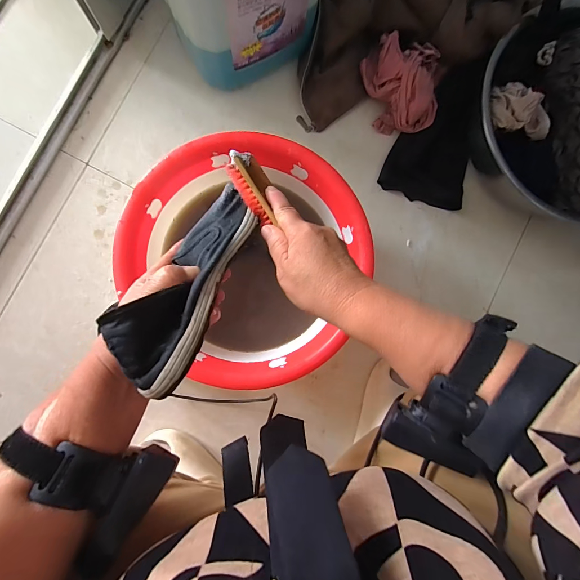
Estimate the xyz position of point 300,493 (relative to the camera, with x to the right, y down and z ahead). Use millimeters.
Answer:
(5, 105, 162)

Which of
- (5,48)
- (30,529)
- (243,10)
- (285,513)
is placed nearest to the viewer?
(285,513)

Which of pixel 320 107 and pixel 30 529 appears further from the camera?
pixel 320 107

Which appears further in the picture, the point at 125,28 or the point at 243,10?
the point at 125,28

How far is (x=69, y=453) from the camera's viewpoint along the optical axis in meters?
0.21

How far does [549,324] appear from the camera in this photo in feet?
2.08

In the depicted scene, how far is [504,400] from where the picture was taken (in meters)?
0.19

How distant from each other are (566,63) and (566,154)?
14.7 cm

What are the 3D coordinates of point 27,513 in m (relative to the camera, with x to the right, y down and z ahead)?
(-0.163, 0.139, 0.194)

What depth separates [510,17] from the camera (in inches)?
19.36

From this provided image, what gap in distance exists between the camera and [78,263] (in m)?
0.57

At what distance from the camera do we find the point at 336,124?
1.993 feet

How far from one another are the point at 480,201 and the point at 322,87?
0.38m

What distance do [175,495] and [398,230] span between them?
21.69 inches

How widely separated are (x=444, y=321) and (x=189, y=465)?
0.47 metres

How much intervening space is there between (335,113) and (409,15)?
194mm

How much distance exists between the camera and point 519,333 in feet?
2.08

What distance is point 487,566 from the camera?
0.467 ft

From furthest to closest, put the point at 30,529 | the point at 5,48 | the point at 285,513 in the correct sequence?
the point at 5,48 → the point at 30,529 → the point at 285,513

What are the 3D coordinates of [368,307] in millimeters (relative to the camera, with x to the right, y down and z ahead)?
(59, 13, 236)

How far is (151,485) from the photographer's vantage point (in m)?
0.25

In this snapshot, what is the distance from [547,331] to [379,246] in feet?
1.25

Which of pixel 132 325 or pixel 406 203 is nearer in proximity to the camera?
pixel 132 325
